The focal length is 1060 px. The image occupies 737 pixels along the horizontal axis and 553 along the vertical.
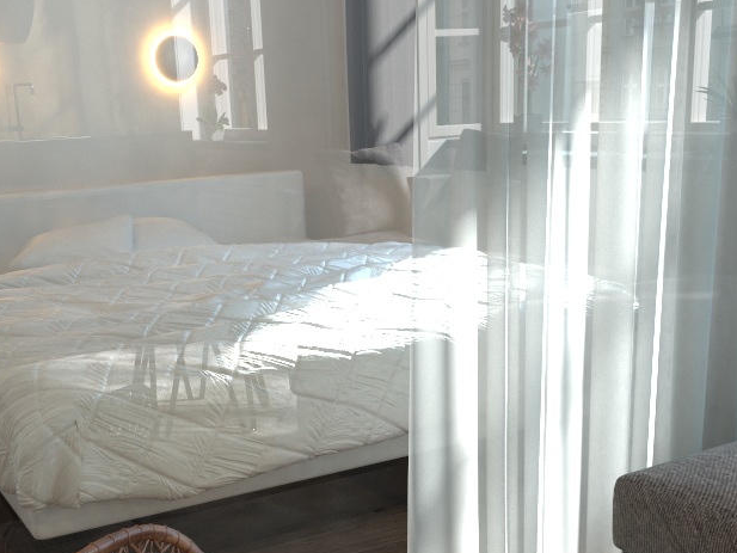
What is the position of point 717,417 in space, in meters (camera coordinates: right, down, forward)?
(0.76, 0.31, 2.34)

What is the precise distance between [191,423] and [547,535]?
841mm

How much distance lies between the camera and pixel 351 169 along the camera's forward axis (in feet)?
5.88

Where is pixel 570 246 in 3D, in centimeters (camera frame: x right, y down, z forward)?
(38, -5, 206)

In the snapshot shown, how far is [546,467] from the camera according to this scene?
2108 millimetres

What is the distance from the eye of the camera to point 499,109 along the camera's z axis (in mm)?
1933

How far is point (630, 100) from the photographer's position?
2085mm

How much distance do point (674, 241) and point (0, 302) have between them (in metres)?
1.34

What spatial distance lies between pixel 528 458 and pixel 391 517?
33cm

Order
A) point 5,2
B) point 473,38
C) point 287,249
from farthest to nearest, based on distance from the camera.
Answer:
point 473,38, point 287,249, point 5,2

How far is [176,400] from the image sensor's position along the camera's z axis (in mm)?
1677

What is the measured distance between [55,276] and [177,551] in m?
0.64

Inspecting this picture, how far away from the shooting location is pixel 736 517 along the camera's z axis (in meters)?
1.72

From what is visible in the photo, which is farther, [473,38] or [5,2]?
[473,38]

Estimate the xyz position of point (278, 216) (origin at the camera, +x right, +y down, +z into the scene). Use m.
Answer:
(-0.15, -0.10, 1.73)

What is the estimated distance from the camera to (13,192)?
59.5 inches

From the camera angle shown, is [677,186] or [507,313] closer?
[507,313]

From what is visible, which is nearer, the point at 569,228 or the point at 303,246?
the point at 303,246

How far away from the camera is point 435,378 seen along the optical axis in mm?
1937

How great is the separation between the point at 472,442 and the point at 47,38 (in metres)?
1.04

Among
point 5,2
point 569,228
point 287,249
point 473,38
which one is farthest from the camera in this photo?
point 569,228

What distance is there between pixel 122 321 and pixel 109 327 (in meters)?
0.02

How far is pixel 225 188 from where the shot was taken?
1679 millimetres
